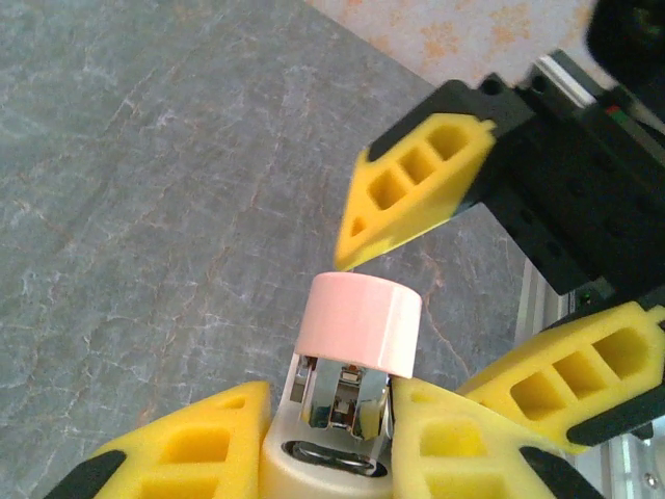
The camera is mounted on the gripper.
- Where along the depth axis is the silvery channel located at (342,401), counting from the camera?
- 2.9 inches
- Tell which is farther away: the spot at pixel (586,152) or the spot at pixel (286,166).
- the spot at pixel (286,166)
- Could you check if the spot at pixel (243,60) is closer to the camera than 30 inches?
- yes
